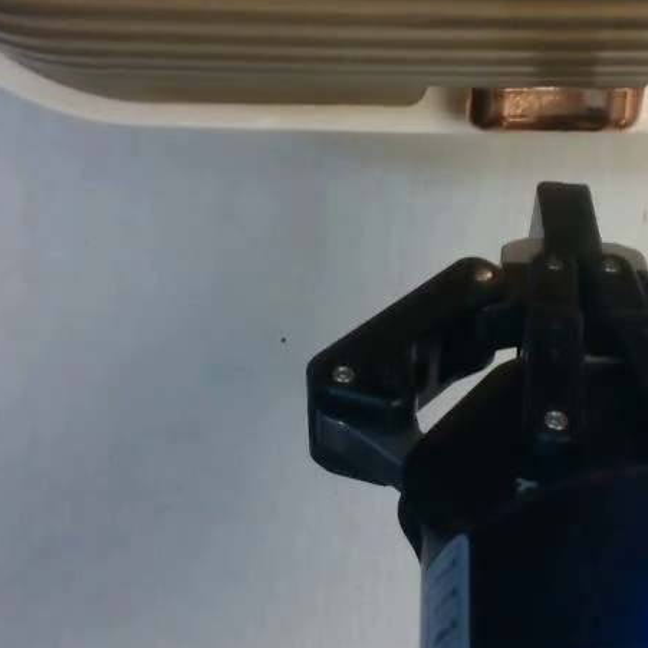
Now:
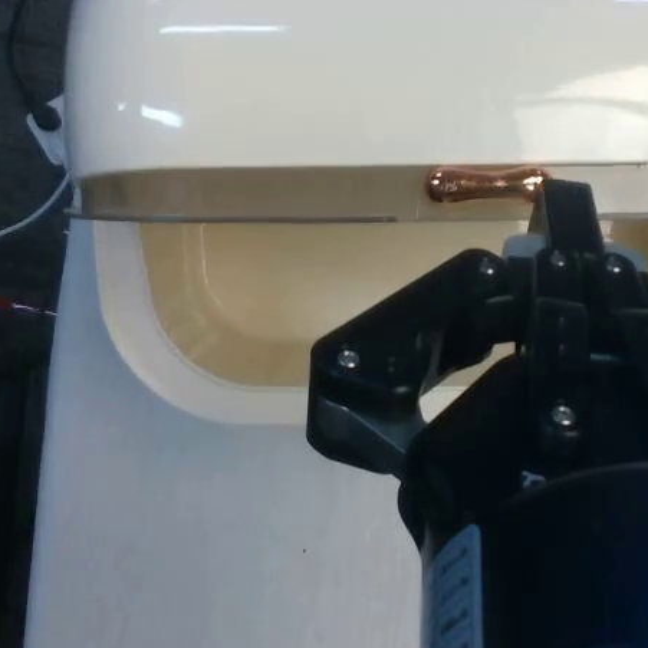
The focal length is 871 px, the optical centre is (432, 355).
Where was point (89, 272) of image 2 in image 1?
out of view
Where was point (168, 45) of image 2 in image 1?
out of view
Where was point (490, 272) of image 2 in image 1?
moved
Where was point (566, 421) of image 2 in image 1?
moved
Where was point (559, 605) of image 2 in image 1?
on the gripper
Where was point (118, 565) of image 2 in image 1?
[10, 352]
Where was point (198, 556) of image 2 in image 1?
[124, 342]
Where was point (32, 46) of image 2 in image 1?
out of view
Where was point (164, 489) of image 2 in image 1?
[61, 244]
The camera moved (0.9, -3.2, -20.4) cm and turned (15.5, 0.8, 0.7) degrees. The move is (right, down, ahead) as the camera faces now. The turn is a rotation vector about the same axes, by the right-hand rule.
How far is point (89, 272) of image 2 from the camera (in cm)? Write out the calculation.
In image 1: out of view, so can't triangulate
Depth ≈ 58.0 cm
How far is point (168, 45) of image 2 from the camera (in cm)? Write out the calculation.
In image 1: out of view, so can't triangulate
Depth ≈ 29.7 cm
